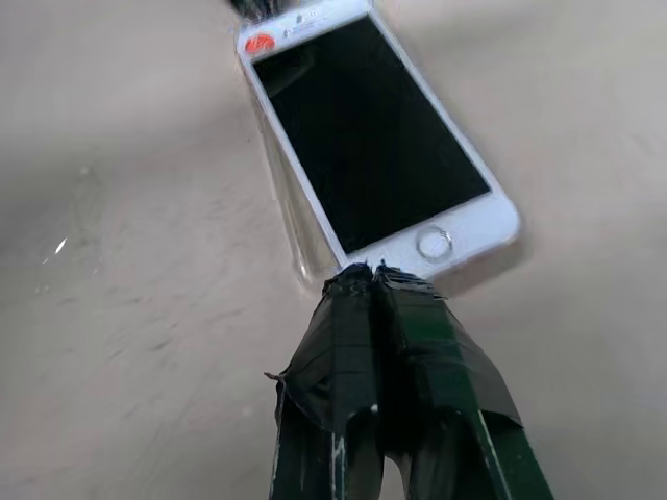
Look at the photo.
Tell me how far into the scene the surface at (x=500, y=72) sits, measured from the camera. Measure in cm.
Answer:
approximately 15.8 cm
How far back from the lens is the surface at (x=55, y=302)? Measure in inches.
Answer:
approximately 5.7 in
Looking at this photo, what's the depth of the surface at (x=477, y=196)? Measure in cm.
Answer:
approximately 13.5 cm
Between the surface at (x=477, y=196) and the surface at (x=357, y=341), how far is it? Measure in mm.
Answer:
approximately 88 mm
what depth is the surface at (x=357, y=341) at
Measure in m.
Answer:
approximately 0.066 m
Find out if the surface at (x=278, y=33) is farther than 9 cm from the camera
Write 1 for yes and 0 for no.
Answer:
1
